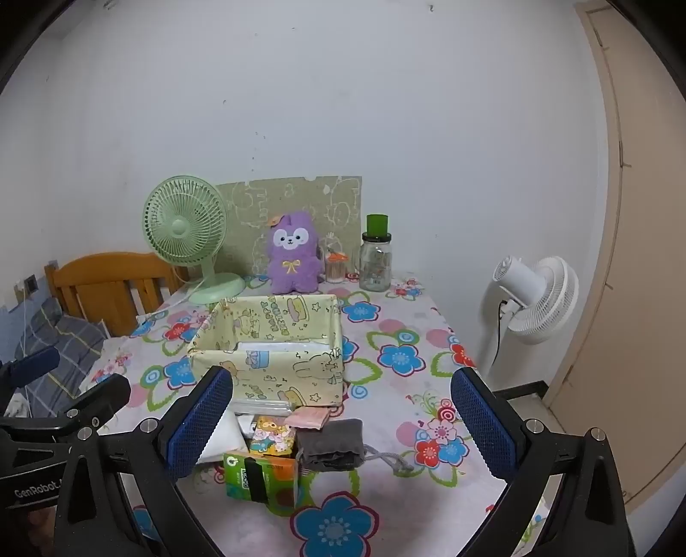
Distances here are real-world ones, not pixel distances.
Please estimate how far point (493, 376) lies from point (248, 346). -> 1.09 m
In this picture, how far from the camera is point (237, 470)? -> Somewhere near 0.20 m.
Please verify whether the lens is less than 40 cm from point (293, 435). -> yes
